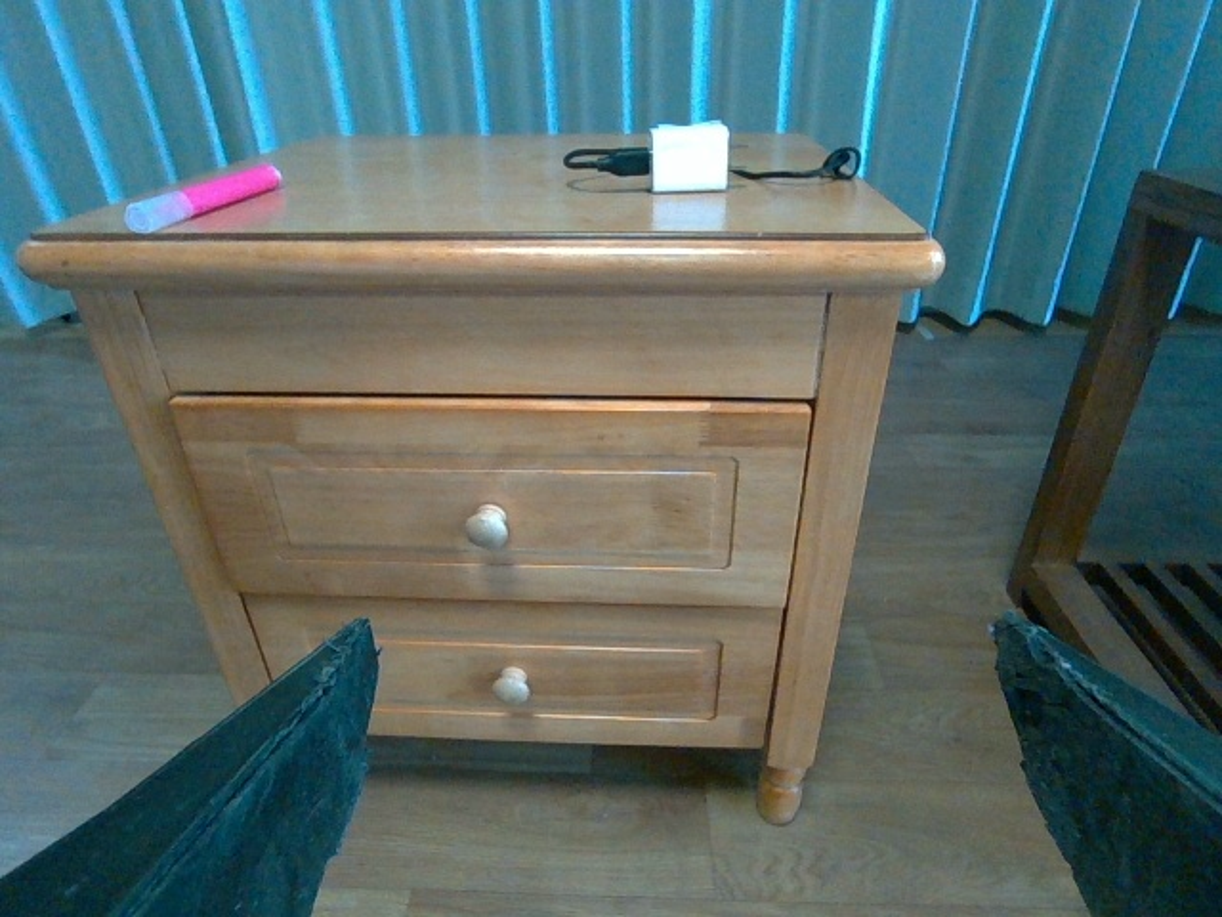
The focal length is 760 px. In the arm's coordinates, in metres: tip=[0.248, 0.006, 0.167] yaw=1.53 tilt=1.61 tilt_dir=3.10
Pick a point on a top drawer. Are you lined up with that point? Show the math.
Top drawer: pixel (491, 497)
Going straight down, the gripper lands: below the picture
Error right in the picture ≈ -0.087 m
Error up in the picture ≈ 0.319 m
Picture right, in the arm's axes = (cos(yaw), sin(yaw)) = (cos(1.53), sin(1.53)) = (0.041, 0.999)
Picture up, in the arm's axes = (-sin(yaw), cos(yaw)) = (-0.999, 0.041)
Move = error right * picture right + error up * picture up = -0.087 * (0.041, 0.999) + 0.319 * (-0.999, 0.041) = (-0.322, -0.074) m
New position = tip + move = (0.248, 0.006) + (-0.322, -0.074) = (-0.074, -0.068) m
Length of the move = sqrt((-0.322)^2 + (-0.074)^2) = 0.330 m
Lined up (within 0.02 m)? 0.330 >= 0.02, so no
